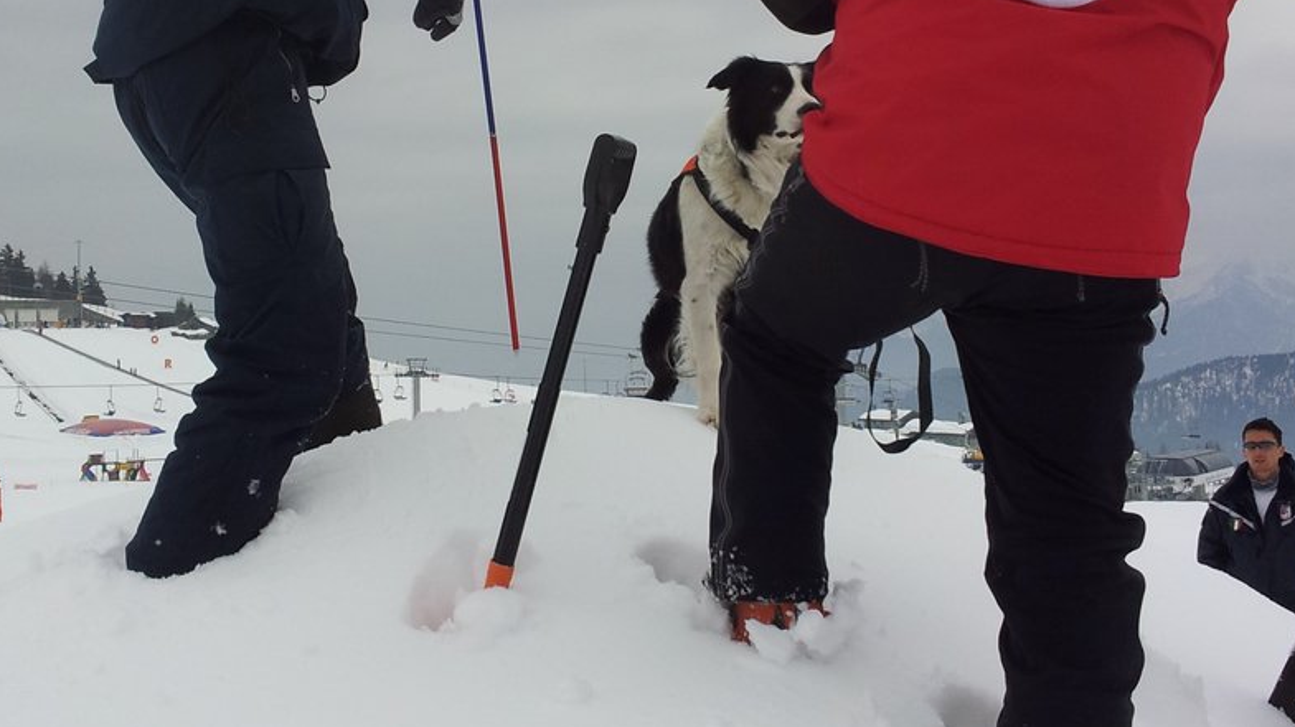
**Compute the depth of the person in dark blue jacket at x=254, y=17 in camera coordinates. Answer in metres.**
2.261 m from the camera.

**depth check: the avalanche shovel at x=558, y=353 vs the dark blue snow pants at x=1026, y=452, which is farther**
The avalanche shovel, I'd say.

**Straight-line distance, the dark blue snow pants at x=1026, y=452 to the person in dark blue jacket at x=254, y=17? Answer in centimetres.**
Looks like 138.6 cm.

